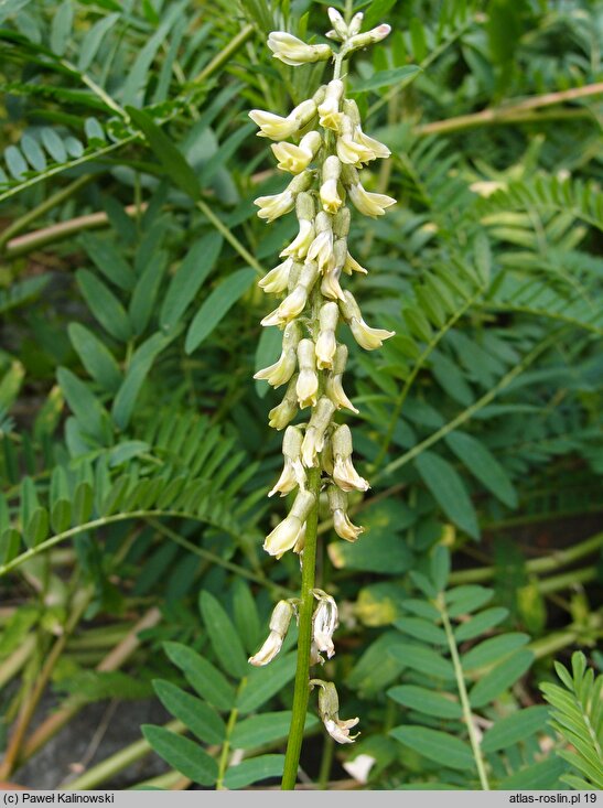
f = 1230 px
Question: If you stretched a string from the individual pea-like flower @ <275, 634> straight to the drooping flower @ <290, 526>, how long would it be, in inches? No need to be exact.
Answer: 1 inch

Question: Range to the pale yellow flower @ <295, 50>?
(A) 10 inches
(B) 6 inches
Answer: A

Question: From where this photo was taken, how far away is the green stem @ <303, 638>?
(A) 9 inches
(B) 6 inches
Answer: A

